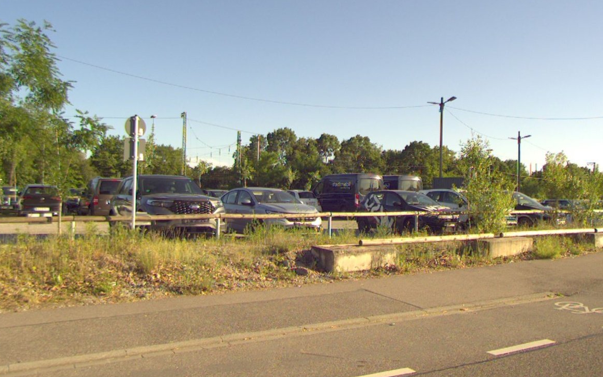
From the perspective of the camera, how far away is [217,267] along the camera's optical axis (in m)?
8.47

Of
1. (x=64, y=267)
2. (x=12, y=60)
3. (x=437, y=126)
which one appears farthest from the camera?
(x=437, y=126)

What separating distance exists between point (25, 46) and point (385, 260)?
773 centimetres

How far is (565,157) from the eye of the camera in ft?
57.4

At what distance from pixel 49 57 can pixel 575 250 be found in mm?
12157

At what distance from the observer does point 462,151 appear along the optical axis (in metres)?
16.1

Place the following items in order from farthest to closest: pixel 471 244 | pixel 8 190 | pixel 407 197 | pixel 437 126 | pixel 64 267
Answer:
pixel 437 126 > pixel 8 190 > pixel 407 197 > pixel 471 244 > pixel 64 267

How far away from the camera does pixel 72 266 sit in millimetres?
7721

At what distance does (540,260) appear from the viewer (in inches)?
424

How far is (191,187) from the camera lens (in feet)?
40.7

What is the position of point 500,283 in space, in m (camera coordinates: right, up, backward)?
(3.39, -1.56, -8.71)

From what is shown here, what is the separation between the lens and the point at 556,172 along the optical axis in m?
17.5

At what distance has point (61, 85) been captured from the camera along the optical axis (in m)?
9.21

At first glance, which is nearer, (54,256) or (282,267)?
(54,256)

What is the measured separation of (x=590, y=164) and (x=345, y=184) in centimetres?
6156

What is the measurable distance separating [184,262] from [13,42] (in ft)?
15.4

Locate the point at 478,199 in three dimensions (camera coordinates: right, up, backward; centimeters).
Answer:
(512, -30, -1468)

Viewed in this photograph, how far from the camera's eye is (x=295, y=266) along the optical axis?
29.7 feet

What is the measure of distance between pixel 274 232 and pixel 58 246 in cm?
402

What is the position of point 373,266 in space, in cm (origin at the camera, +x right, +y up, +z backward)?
(133, -141, -953)

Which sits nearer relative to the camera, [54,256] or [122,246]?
[54,256]

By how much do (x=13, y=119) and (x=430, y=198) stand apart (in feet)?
41.2

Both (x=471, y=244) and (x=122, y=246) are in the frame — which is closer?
(x=122, y=246)
